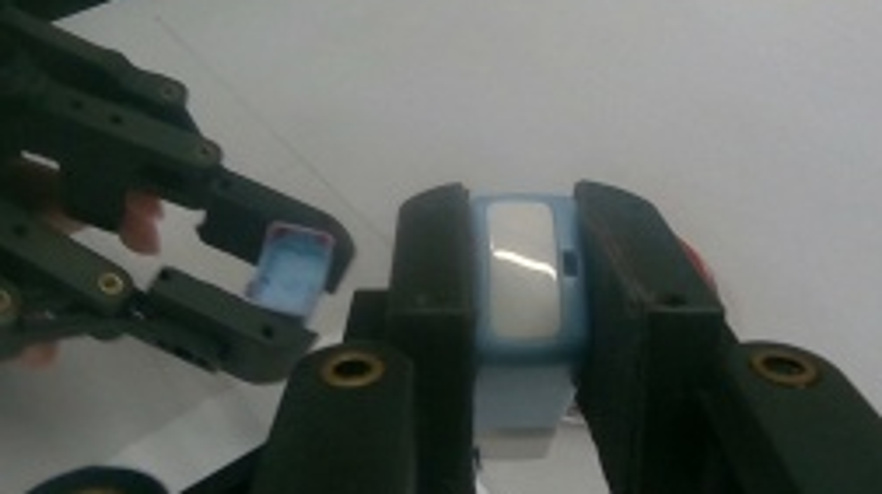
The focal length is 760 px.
What width must the gripper clear to close on the blue cap, in centimetres? Leave out the unit.
1.7
